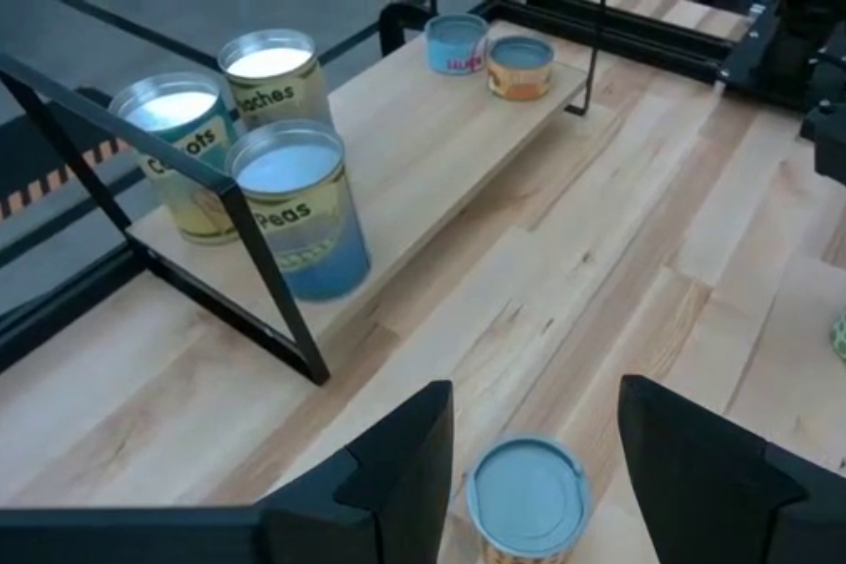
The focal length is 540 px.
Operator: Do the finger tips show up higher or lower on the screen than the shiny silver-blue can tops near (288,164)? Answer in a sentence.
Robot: The finger tips are lower in the shot.
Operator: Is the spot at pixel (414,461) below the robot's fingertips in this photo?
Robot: Yep.
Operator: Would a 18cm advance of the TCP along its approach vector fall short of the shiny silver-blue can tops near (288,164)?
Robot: Yep
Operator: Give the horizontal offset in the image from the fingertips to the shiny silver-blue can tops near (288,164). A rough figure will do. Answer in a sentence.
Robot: The sideways correction needed to align the end effector with the shiny silver-blue can tops near (288,164) is 12cm to the left.
